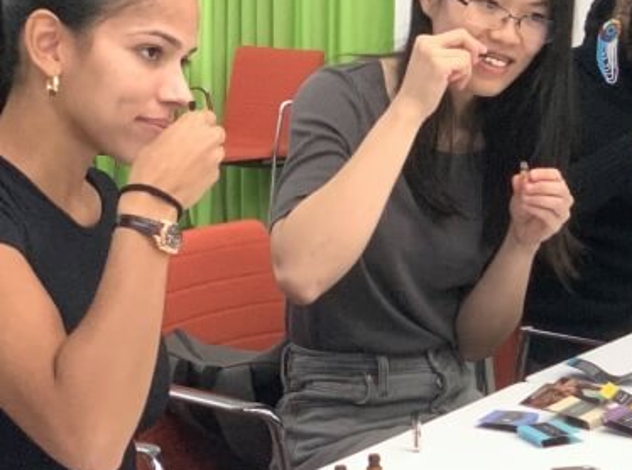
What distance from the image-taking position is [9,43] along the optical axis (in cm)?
172

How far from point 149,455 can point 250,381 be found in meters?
0.28

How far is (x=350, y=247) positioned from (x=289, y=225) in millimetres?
93

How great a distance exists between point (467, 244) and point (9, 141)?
0.85 metres

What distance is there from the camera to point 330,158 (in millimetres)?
2177

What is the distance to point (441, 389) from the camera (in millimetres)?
2273

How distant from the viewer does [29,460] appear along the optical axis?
5.44 feet

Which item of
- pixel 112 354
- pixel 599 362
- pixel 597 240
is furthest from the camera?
pixel 597 240

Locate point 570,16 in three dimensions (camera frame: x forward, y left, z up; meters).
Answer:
(2.24, -0.38, 0.33)

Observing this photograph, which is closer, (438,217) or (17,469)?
(17,469)

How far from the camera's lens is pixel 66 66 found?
1668 mm

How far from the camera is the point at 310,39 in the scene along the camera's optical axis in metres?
6.16

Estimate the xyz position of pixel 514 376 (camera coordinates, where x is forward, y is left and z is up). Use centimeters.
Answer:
(287, -38, -27)

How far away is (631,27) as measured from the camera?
2914 millimetres

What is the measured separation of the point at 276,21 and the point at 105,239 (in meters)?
4.52

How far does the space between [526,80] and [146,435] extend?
81 centimetres

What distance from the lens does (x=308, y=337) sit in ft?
7.47

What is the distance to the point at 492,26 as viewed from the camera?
217cm

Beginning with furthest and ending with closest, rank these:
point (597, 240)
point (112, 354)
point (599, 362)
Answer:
1. point (597, 240)
2. point (599, 362)
3. point (112, 354)

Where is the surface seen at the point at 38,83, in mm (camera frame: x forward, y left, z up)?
(1694, 309, 168)

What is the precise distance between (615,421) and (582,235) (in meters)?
1.08

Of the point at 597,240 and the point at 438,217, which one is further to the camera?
the point at 597,240
